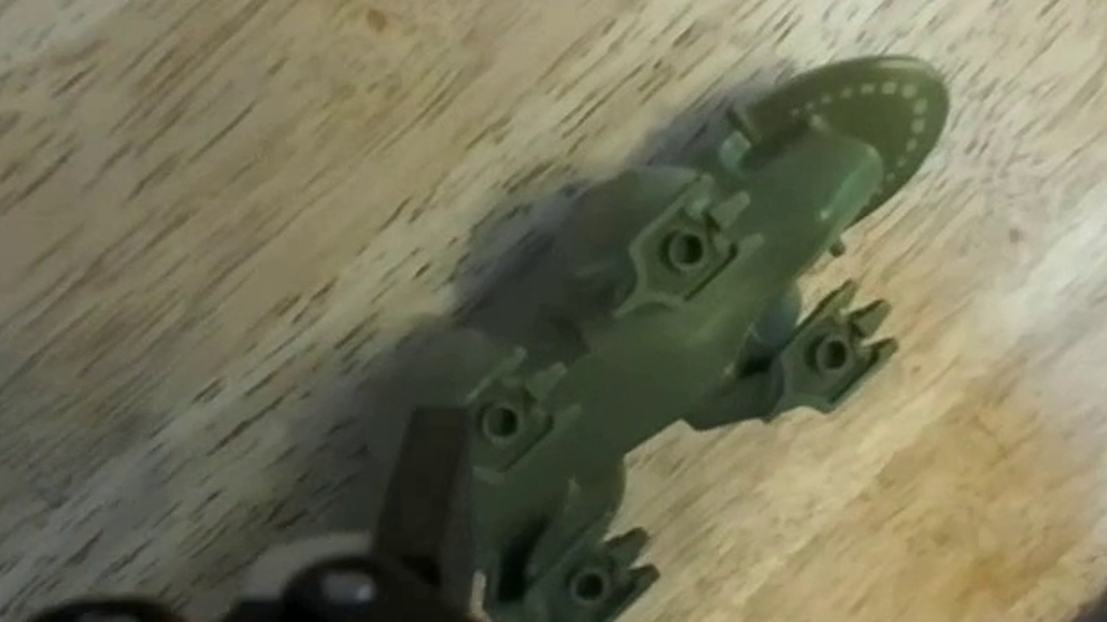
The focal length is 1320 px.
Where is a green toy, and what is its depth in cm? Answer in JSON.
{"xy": [651, 332], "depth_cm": 21.4}
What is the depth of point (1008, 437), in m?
0.324
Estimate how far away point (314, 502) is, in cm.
25.9
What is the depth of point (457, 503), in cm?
13.6
